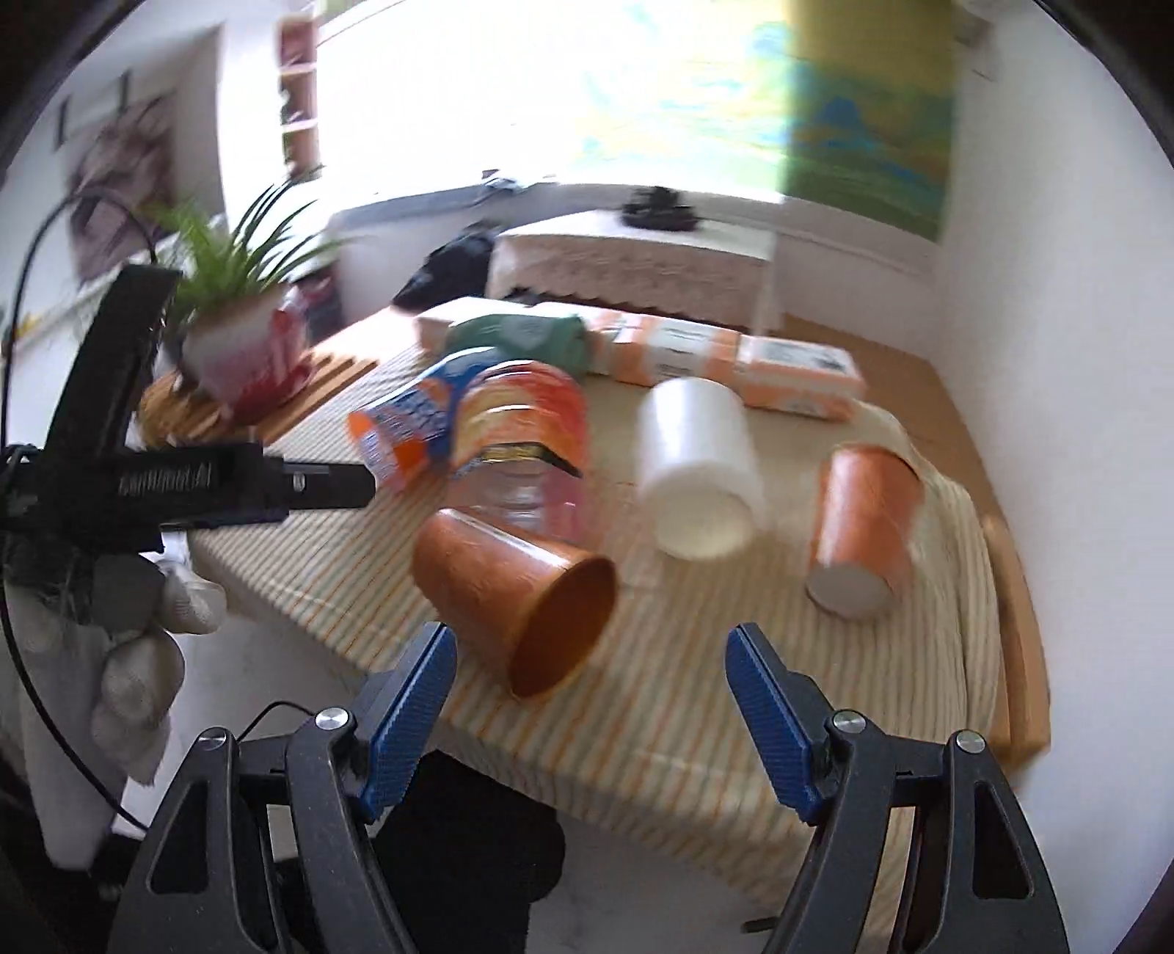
Of the potted plant and the brown paper cup at (523, 601), the more remote from the camera is the potted plant.
The overall length of the brown paper cup at (523, 601) works out to 93 millimeters.
Width-wise, the brown paper cup at (523, 601) comes in at 59 millimeters.
